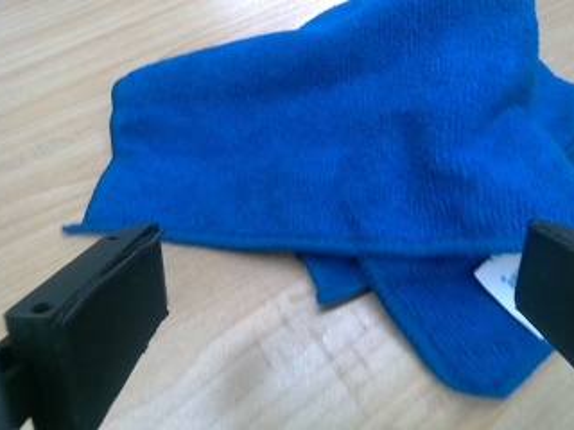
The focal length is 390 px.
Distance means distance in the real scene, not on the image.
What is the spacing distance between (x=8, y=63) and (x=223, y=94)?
15.5 cm

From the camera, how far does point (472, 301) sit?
0.134m

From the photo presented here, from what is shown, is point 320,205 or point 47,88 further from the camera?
point 47,88

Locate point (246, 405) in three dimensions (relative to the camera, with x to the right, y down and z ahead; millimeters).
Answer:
(-13, 63, 129)

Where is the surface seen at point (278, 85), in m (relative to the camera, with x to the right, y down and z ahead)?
(-0.004, -0.059, 0.178)

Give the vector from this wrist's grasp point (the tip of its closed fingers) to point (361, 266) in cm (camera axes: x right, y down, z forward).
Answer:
(1.5, 1.2, 3.2)

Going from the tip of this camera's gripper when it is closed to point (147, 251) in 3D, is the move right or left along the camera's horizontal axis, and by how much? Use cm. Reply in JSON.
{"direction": "left", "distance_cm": 4.3}

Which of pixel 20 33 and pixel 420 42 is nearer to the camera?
pixel 420 42

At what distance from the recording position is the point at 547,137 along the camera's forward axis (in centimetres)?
15.0

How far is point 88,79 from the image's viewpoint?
225 mm

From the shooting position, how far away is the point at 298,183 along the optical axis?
163mm

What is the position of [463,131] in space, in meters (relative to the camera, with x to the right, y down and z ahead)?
(0.069, -0.033, 0.150)

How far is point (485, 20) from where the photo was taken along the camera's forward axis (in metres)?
0.161

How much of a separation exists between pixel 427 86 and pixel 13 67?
239 mm

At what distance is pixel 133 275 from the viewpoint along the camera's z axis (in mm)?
78

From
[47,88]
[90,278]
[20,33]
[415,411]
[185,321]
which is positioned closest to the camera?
[90,278]

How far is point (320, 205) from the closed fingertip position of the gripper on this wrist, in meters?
0.045

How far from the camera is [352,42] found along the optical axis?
16.9 centimetres

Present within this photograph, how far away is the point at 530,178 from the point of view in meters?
0.139

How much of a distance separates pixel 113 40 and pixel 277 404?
231mm

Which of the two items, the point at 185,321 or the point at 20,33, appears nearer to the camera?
the point at 185,321

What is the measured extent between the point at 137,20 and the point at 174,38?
3.6 centimetres

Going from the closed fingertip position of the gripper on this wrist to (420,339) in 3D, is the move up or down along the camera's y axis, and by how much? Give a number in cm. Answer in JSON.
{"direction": "down", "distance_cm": 3.5}

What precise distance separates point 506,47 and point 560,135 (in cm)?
4.6

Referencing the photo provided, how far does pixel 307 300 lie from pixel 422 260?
0.146 feet

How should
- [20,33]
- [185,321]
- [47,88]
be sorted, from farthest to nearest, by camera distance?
[20,33] → [47,88] → [185,321]

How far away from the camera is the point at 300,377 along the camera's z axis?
0.431 feet
